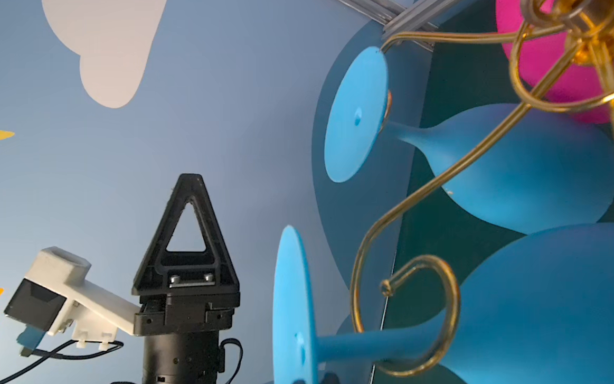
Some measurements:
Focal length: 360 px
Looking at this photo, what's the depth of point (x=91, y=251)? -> 542 mm
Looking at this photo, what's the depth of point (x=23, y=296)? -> 240 mm
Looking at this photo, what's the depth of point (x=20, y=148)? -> 510 mm
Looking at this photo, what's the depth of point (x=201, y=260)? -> 240 mm
